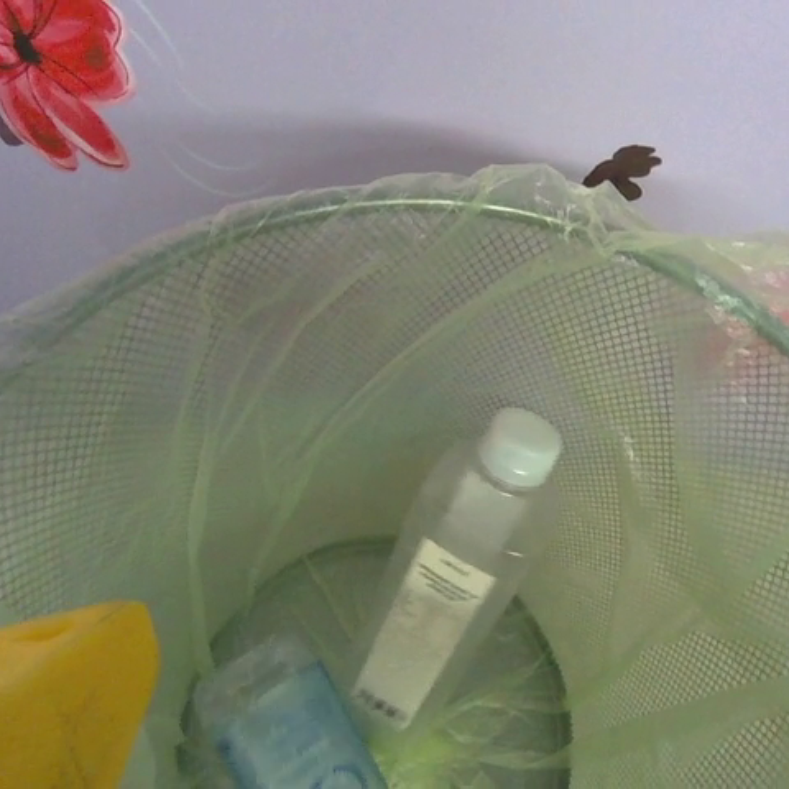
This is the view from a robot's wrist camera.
The width of the white cap at column 520, row 451 is 31 millimeters.
The depth of the red flower label at column 48, row 61 is 262 millimeters.
